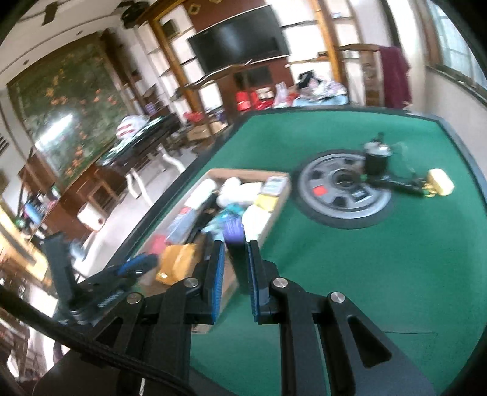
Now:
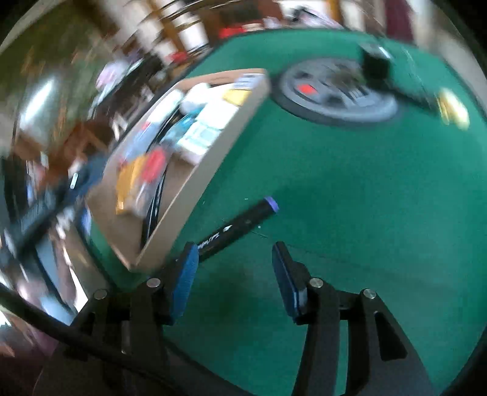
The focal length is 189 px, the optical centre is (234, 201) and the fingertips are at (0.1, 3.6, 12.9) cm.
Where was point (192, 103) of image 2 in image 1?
[228, 199]
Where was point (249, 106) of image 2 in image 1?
[277, 210]
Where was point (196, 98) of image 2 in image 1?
[230, 194]
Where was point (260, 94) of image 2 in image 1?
[284, 198]
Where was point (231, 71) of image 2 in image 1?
[258, 171]
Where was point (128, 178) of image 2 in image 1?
[174, 257]
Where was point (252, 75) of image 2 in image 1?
[278, 179]
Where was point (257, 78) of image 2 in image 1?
[283, 183]
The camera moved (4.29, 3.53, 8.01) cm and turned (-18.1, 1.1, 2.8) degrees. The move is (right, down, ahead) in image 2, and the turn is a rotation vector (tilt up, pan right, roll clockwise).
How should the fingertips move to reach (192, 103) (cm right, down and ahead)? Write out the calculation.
In image 1: (228, 199)
Lens distortion: too large to triangulate
Depth ≈ 25.2 cm
Right of the camera ≈ -6.3 cm
Down from the camera ≈ -14.7 cm
Offset = (right, down, depth) − fingertips = (-6.3, -14.7, 25.2) − (0.1, 3.6, 12.9) = (-6.4, -18.3, 12.3) cm
Would closing now pinch that exact spot? no
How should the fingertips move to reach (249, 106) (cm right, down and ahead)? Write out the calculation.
In image 1: (277, 210)
Lens distortion: too large to triangulate
Depth ≈ 22.6 cm
Right of the camera ≈ 2.0 cm
Down from the camera ≈ -12.5 cm
Offset = (right, down, depth) − fingertips = (2.0, -12.5, 22.6) − (0.1, 3.6, 12.9) = (1.9, -16.1, 9.7) cm
Would closing now pinch that exact spot? no
